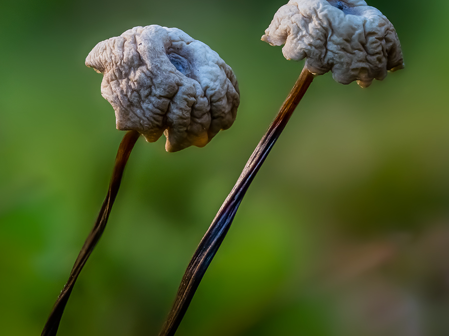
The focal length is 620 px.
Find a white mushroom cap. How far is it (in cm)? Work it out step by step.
Position in the image: (166, 86)
Opposite edges: (92, 48), (233, 120)
Apparent span = √((233 - 92)² + (120 - 48)²) = 158 px
Physical span ≈ 1.3 cm
Distance from the camera = focal length · physical span / apparent span = 620 · 1.3 / 158 = 5.1 cm
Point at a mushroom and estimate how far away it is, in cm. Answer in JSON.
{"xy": [325, 50], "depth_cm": 4.9}
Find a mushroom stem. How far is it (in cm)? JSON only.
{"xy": [224, 224], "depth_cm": 5.2}
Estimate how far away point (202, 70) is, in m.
0.050
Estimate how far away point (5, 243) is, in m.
0.070
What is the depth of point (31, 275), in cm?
6.9
